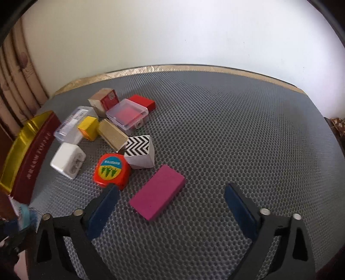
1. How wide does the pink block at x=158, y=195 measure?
I'd say 1.3in.
